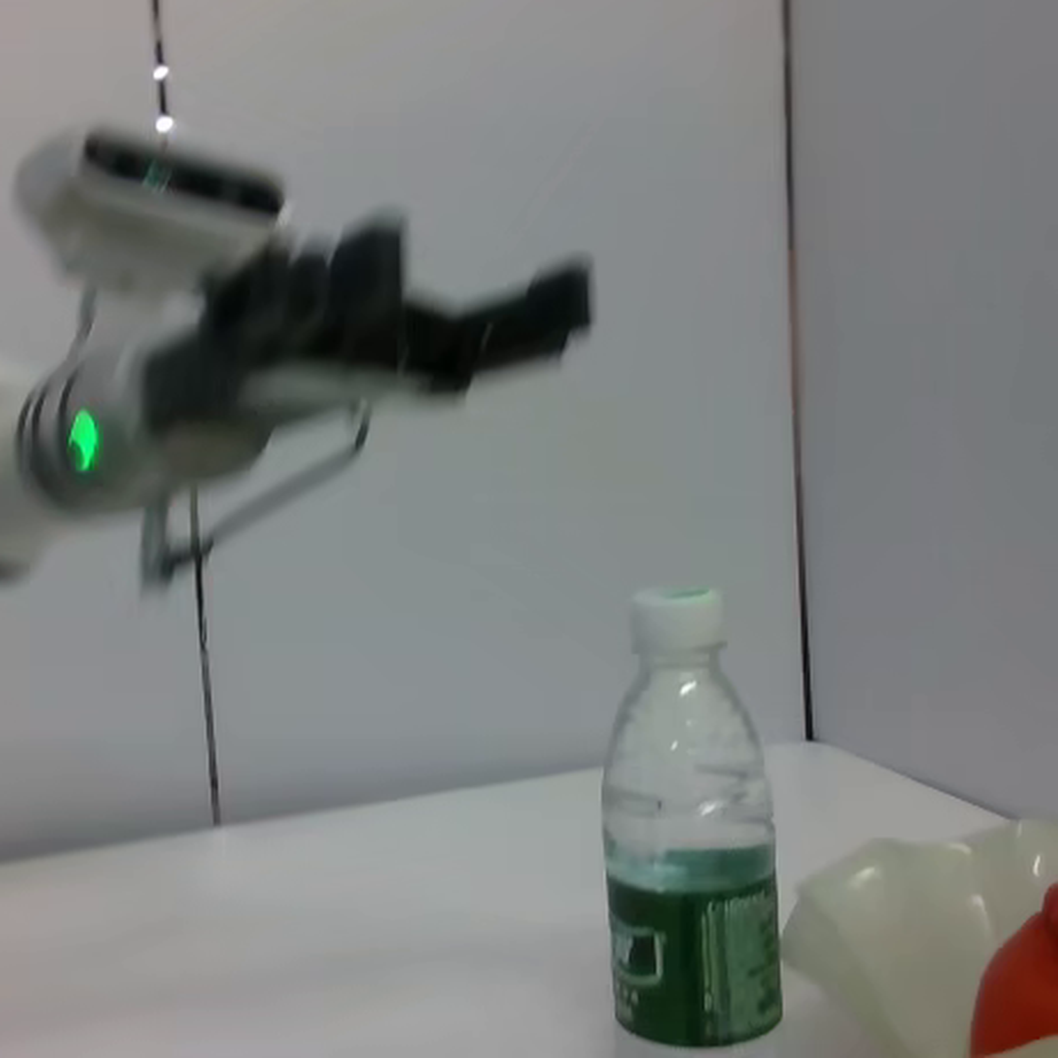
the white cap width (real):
2.1 centimetres
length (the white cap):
3.0 centimetres
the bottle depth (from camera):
46.6 centimetres
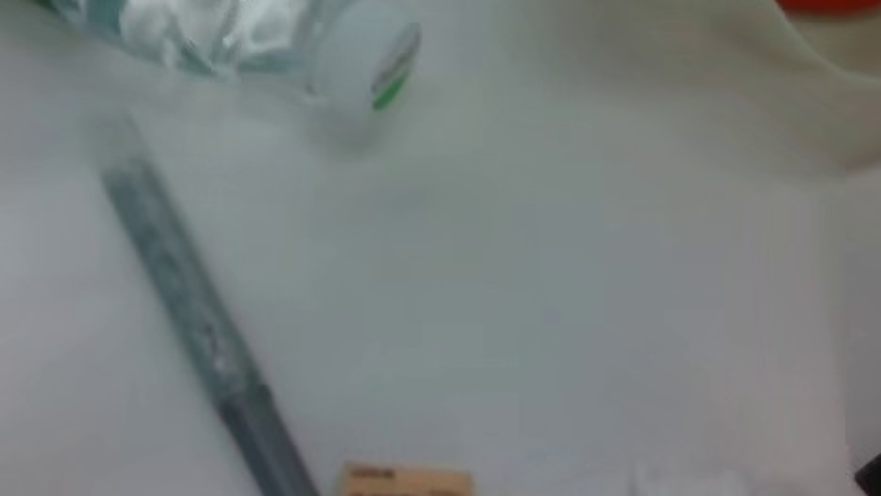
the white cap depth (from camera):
30.1 centimetres
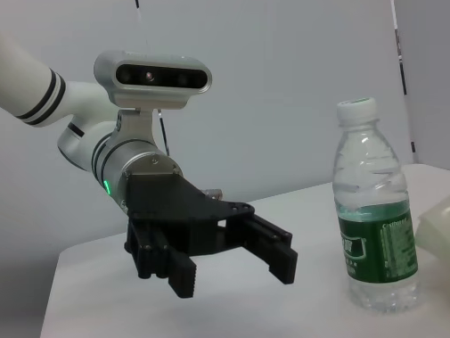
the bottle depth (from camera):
44.0 centimetres
